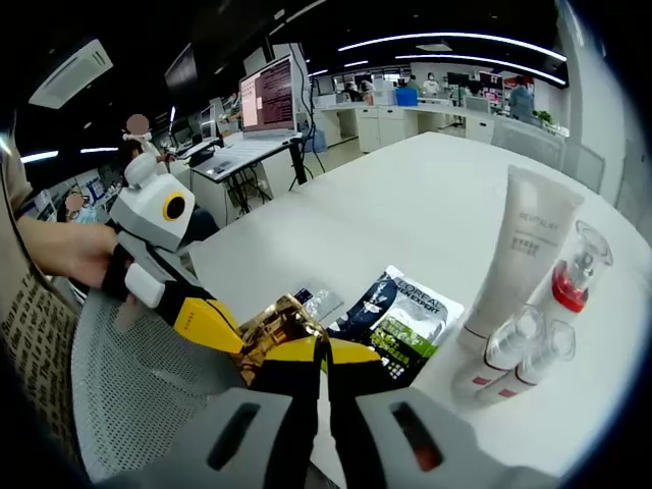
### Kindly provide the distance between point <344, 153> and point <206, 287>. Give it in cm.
304.5 centimeters.

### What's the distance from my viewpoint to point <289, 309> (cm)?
13.4 centimeters.

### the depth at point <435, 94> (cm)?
340.6 centimeters.

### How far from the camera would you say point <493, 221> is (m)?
0.314 meters.

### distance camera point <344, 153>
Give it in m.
2.970 meters.

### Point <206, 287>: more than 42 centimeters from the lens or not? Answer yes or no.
No.

